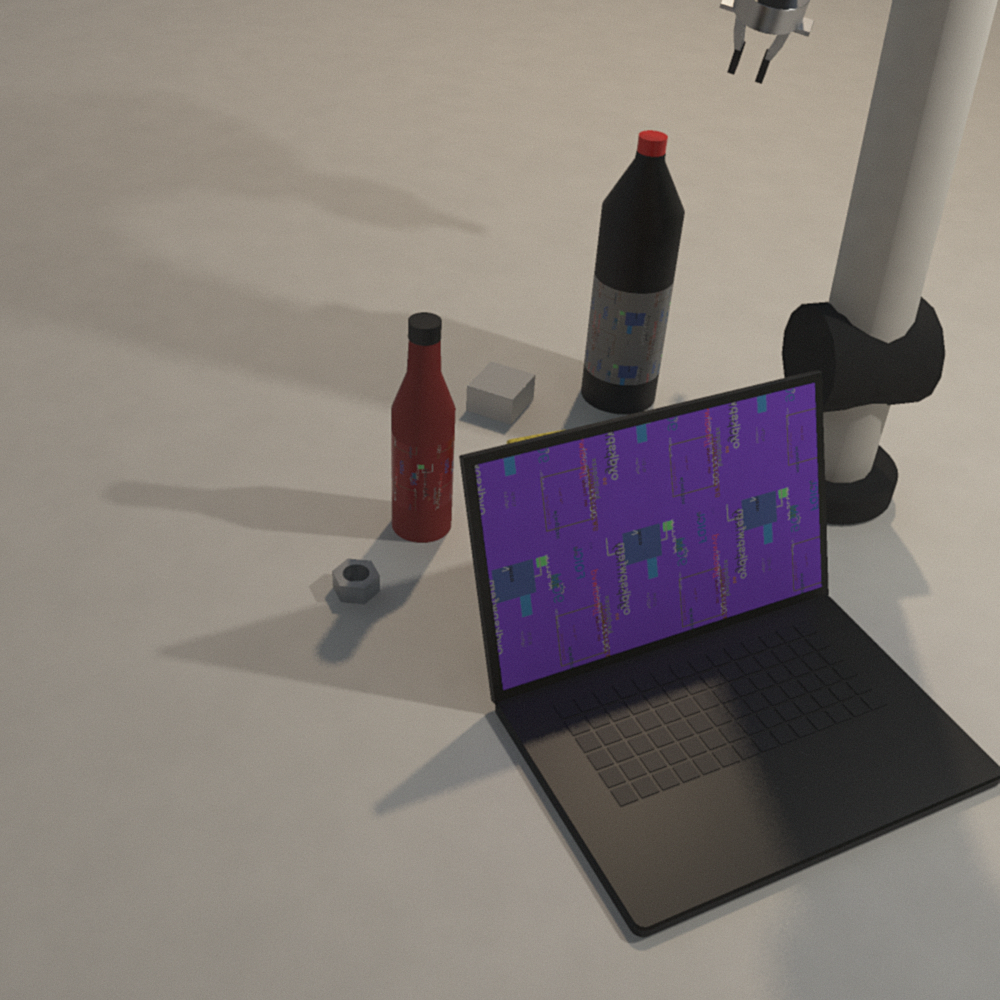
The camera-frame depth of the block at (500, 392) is 131.5cm.
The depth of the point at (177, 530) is 115.2cm.
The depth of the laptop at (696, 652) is 104.1cm.
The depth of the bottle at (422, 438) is 107.9cm.
